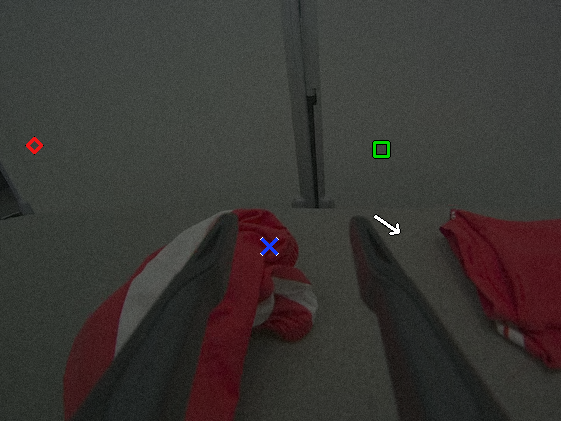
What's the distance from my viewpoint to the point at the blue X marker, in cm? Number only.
20
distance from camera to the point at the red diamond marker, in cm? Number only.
85
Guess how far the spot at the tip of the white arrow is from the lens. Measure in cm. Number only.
34
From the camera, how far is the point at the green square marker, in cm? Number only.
61
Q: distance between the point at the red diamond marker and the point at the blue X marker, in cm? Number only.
99
